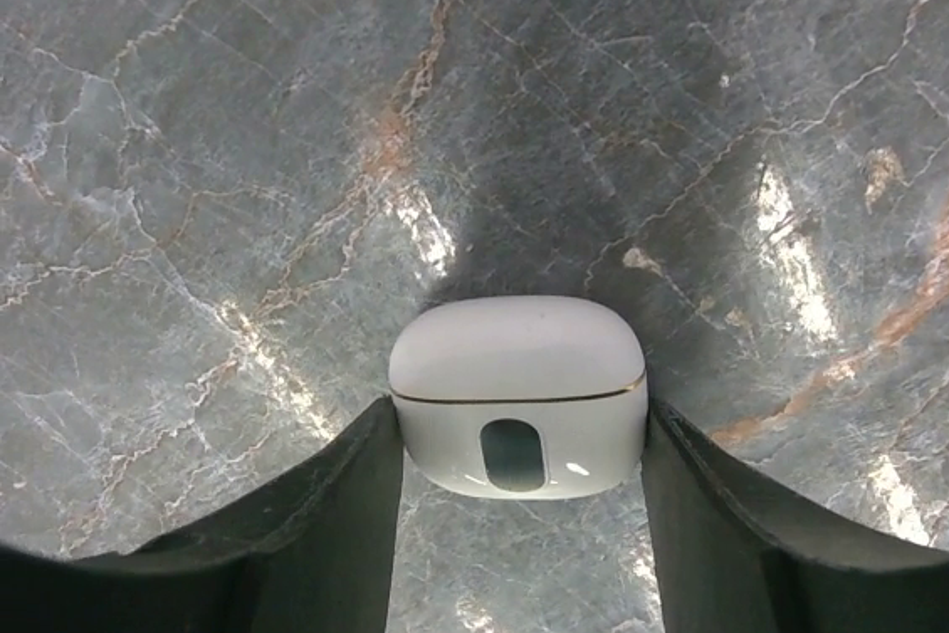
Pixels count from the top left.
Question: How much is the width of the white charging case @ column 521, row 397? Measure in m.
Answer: It measures about 0.052 metres.

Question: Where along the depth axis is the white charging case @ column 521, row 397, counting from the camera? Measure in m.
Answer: 0.128 metres.

